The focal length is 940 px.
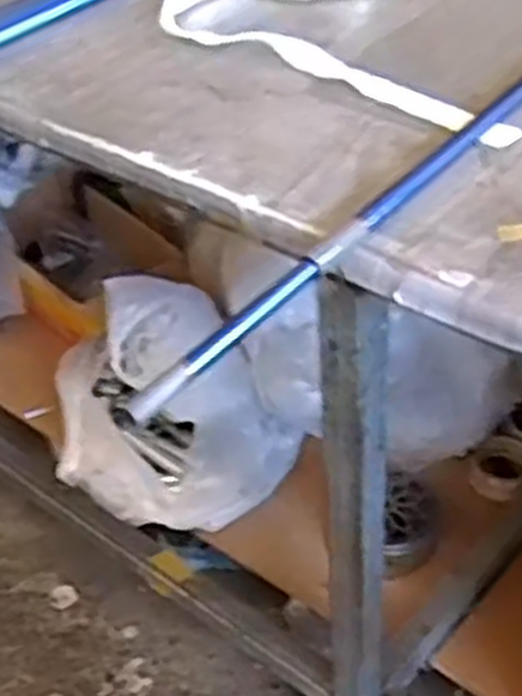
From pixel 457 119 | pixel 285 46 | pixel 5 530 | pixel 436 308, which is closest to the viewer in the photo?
pixel 436 308

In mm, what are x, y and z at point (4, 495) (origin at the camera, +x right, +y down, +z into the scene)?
(-402, 232, 1457)

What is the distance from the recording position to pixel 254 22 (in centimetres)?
80.7

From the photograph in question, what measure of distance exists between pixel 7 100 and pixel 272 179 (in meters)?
0.23

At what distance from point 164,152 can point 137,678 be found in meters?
0.81

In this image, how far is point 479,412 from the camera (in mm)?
1224

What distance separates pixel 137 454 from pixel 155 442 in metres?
0.03

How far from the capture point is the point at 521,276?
51.6cm

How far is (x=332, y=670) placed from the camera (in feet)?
3.23

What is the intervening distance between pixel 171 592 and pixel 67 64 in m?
0.64

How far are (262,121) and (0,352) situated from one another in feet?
3.23

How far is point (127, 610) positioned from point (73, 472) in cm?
21.3

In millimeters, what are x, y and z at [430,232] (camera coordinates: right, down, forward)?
(99, -65, 554)

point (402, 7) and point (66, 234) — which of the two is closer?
point (402, 7)

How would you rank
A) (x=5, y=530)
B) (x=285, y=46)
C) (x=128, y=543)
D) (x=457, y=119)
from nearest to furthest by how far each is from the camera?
(x=457, y=119), (x=285, y=46), (x=128, y=543), (x=5, y=530)

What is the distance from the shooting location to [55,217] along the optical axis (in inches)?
61.97

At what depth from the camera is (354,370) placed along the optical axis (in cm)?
64.4

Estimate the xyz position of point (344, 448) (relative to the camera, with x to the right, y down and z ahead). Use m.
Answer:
(0.063, 0.076, 0.700)

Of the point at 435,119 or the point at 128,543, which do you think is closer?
the point at 435,119

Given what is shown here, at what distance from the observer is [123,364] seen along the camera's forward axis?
122.1cm

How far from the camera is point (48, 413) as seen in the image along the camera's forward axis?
1407 mm

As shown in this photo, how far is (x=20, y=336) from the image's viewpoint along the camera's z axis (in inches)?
61.56

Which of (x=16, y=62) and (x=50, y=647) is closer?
(x=16, y=62)
